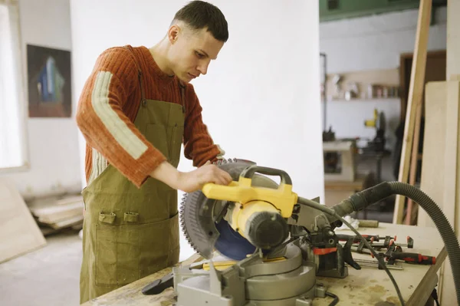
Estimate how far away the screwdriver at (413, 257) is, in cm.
126.8
